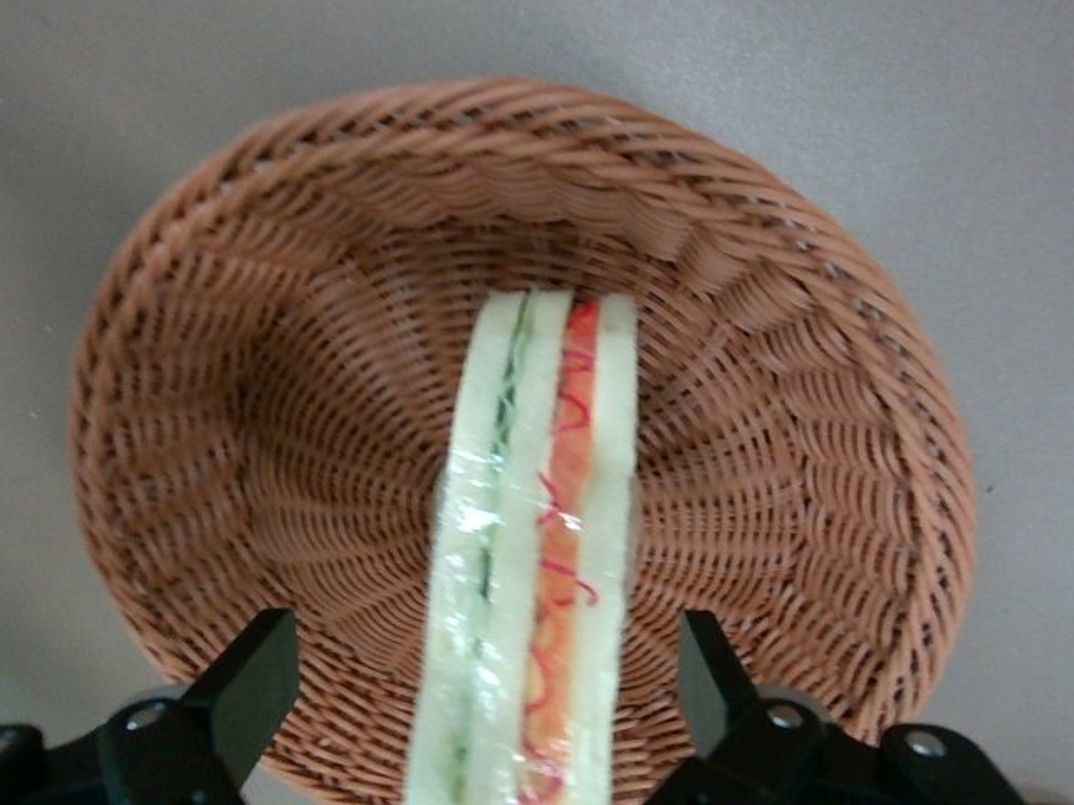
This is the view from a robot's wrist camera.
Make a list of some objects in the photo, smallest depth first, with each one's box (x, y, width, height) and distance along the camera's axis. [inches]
- wrapped sandwich: [406, 292, 230, 513]; 6.5 in
- brown wicker basket: [70, 80, 905, 723]; 9.6 in

